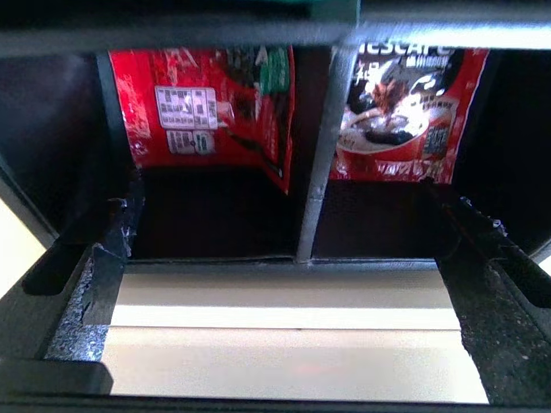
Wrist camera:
Q: What depth would a depth sensor at the camera report for the surface at (249,207)?
A: 15.0 cm
Q: please estimate depth for the surface at (259,235)
A: 14.2 cm
Q: How far is the surface at (249,207) away from the surface at (78,145)?
A: 6.7 cm
Q: For this image, determine the depth of the surface at (63,160).
A: 11.8 cm
